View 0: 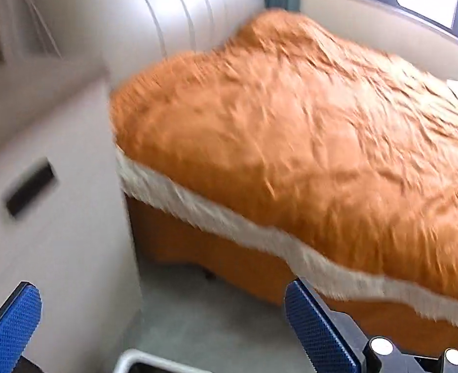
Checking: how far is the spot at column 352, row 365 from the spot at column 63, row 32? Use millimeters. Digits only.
701

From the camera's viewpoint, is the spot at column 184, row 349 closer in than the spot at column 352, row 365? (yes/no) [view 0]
no

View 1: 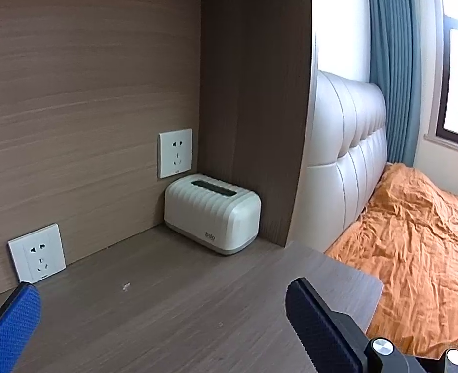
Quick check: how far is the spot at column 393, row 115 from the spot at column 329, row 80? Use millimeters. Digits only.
1504

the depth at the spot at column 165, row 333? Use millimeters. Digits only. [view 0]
840

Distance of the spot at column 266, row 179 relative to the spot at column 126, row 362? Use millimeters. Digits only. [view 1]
384

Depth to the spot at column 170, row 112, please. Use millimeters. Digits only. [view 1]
537

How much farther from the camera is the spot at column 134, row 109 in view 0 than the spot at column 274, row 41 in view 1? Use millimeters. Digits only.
245

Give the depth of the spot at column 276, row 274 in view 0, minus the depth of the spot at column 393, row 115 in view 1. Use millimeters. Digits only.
-1288

